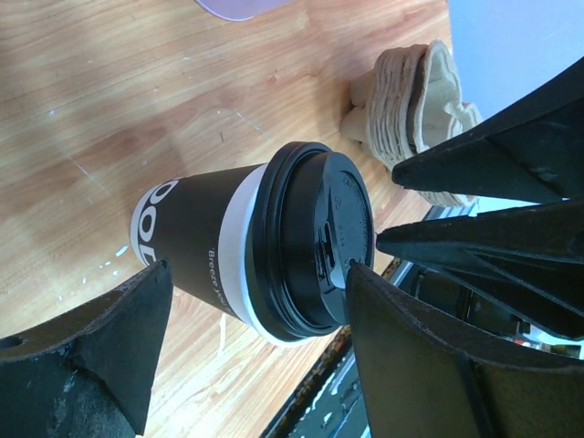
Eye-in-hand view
<question>the depth at the spot at pixel (552, 415) in millimeters? Tell me briefly.</question>
<answer>Close to 52 mm.</answer>
<question>If you stretched a string from the spot at pixel (195, 202) straight to the spot at pixel (515, 277), how long would it be in millimeters? Tell me briefly.</question>
<answer>Somewhere around 133 mm.</answer>
<question>Can you tell me which is farther away, the spot at pixel (553, 330) or the spot at pixel (195, 202)? Tell me briefly.</question>
<answer>The spot at pixel (195, 202) is farther.</answer>
<question>Give the depth of the spot at pixel (515, 277) relative to the camera. Use millimeters. Tell me briefly.</question>
<answer>It's 143 mm away.</answer>
<question>What's farther from the viewpoint: the spot at pixel (569, 305) or the spot at pixel (453, 414)? Tell me briefly.</question>
<answer>Looks like the spot at pixel (569, 305).</answer>
<question>depth from camera for the spot at pixel (83, 96)
Use millimeters. Tell me briefly.</question>
<answer>The depth is 201 mm.</answer>
